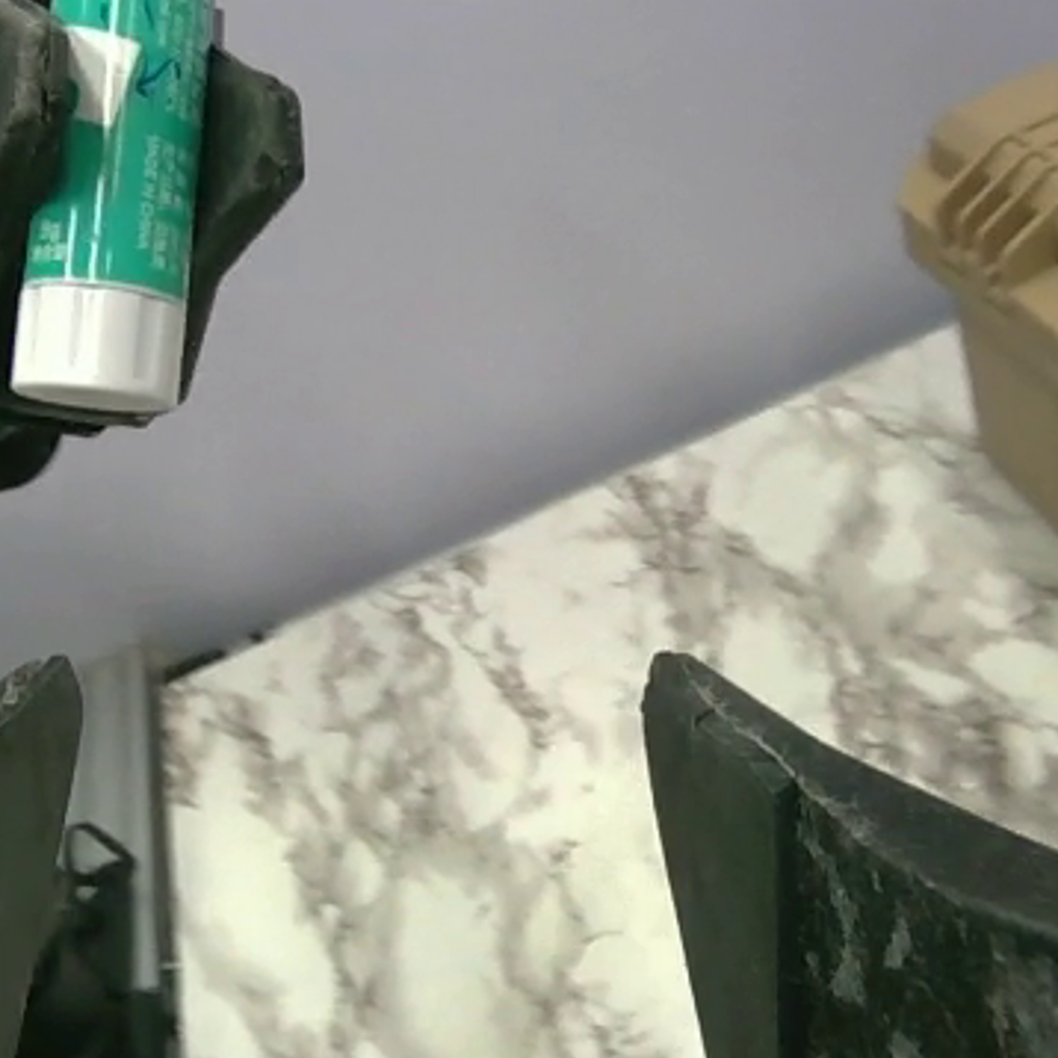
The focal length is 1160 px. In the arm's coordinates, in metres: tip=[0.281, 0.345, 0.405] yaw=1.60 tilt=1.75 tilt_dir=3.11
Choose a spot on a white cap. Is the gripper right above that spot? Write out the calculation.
White cap: pixel (93, 347)
Going straight down, the gripper lands: below the picture
Offset right in the picture ≈ -0.013 m
Offset up in the picture ≈ 0.011 m
Picture right, in the arm's axes = (cos(yaw), sin(yaw)) = (cos(1.60), sin(1.60)) = (-0.029, 1.000)
Picture up, in the arm's axes = (-sin(yaw), cos(yaw)) = (-1.000, -0.029)
Move = offset right · picture right + offset up · picture up = -0.013 · (-0.029, 1.000) + 0.011 · (-1.000, -0.029) = (-0.011, -0.013) m
Goal = tip + move = (0.281, 0.345) + (-0.011, -0.013) = (0.270, 0.332) m
Length of the move = √((-0.011)² + (-0.013)²) = 0.017 m
Lined up (within 0.02 m)? 0.017 < 0.02, so yes
